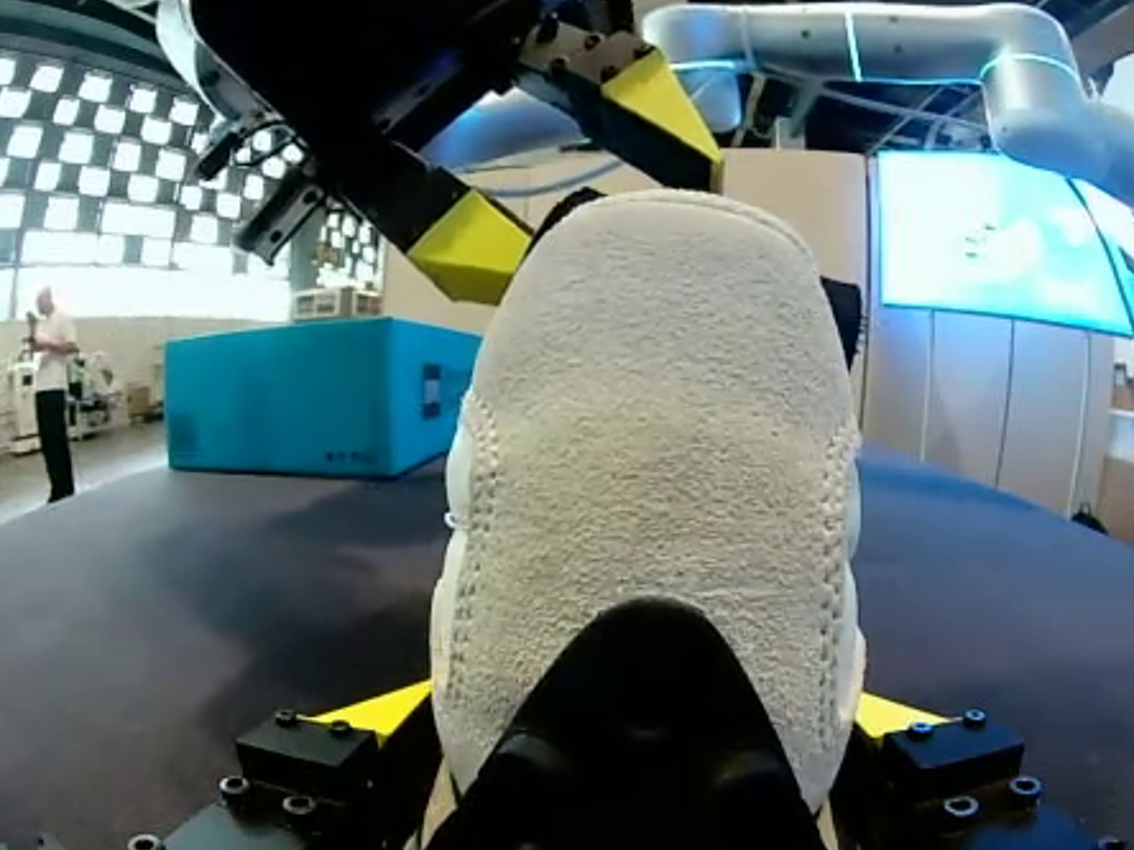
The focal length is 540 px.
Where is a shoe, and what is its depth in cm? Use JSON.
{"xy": [657, 435], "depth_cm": 7.9}
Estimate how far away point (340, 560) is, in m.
0.26
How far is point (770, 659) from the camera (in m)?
0.07
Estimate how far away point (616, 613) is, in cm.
7.3
